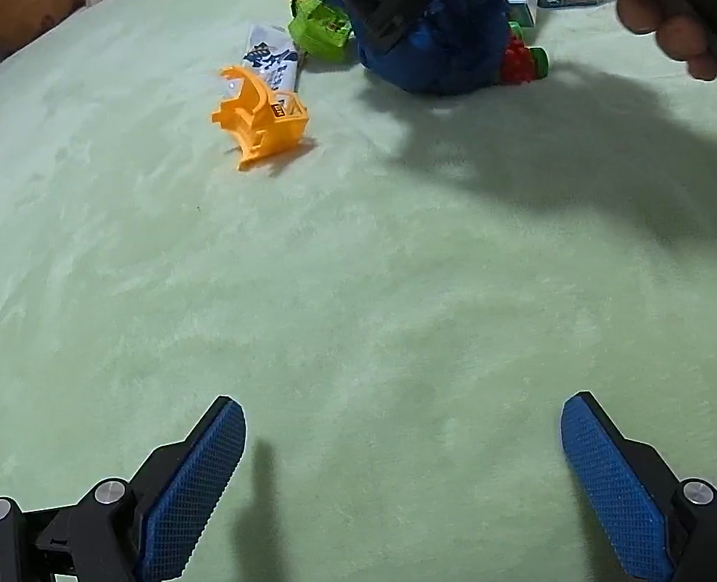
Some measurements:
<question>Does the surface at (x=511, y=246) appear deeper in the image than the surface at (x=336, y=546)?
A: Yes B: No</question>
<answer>A</answer>
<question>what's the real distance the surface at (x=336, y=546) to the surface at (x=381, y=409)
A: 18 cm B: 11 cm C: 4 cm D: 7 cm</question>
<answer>C</answer>
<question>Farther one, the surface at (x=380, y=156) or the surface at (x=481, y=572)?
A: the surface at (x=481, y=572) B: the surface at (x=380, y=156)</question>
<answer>B</answer>
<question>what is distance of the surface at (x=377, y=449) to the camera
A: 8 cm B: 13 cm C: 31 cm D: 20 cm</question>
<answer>B</answer>
